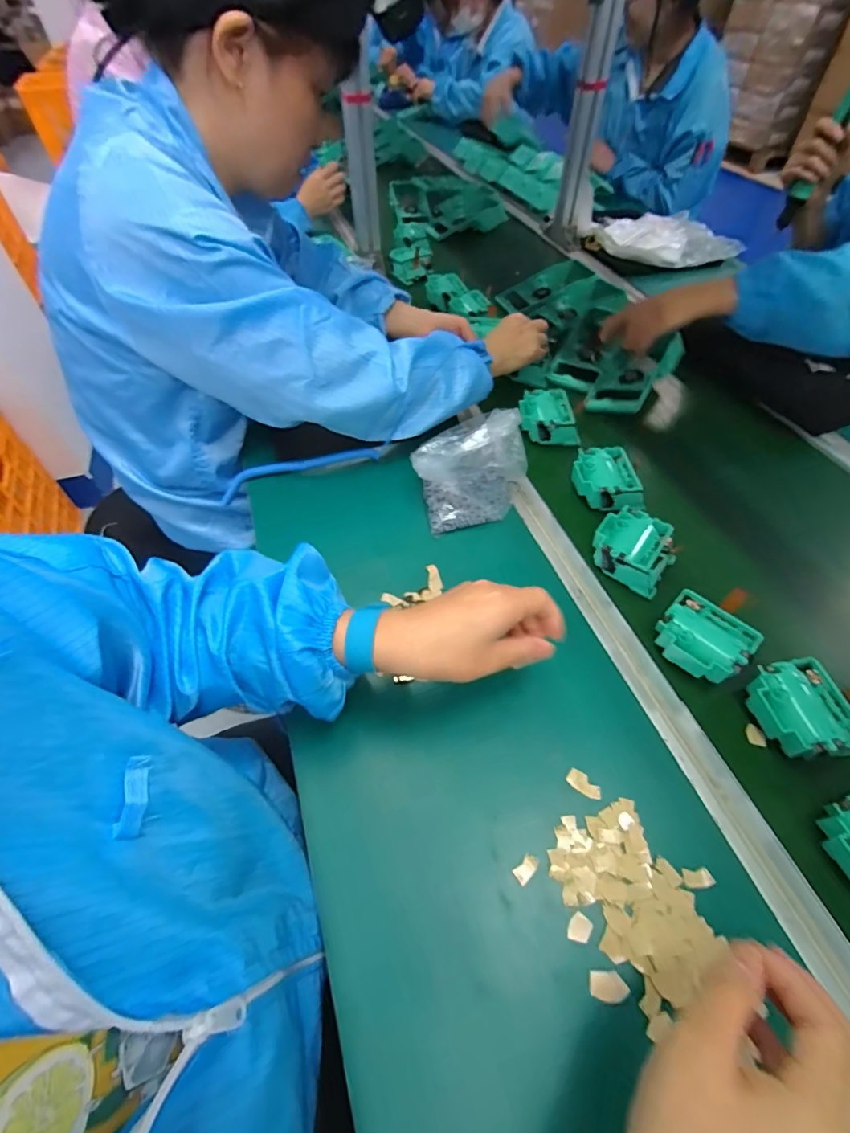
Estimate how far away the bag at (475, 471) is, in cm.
53.1
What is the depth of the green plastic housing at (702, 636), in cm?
44.0
